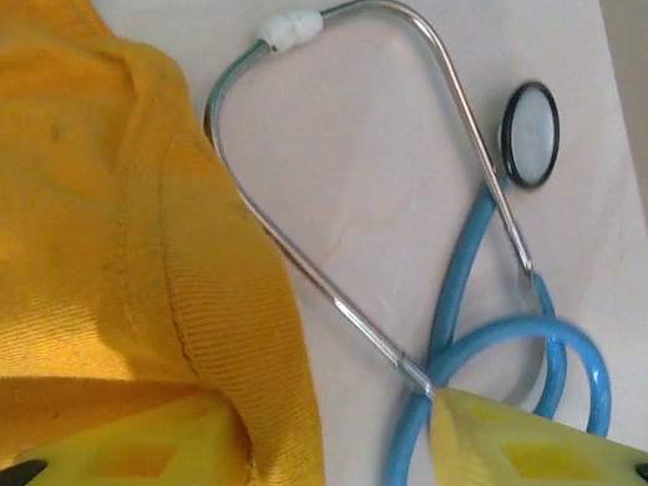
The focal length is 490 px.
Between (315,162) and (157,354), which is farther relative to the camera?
(315,162)

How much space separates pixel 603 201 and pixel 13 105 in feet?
0.836

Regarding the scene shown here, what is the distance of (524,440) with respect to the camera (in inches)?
2.79

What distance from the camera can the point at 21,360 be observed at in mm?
105

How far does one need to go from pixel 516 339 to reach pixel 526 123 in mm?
94

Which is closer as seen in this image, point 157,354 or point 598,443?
point 598,443

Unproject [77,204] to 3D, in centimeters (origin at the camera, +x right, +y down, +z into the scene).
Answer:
(-5.5, -0.8, 10.9)

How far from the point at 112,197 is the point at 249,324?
4.6 centimetres

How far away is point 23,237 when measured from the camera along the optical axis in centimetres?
10.6

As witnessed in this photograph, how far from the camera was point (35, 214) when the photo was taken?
0.108 m

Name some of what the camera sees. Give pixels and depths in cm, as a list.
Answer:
- blue stethoscope (451, 299): 19.5 cm
- ribbed collar (239, 349): 8.8 cm

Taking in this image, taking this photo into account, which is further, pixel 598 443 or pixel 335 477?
pixel 335 477

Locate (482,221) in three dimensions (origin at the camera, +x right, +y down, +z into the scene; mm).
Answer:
(66, -9, 201)

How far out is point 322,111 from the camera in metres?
0.173

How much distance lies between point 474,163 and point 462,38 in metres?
0.053

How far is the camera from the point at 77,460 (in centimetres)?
6.6

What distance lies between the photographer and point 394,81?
0.614 feet

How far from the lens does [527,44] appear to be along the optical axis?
8.70 inches
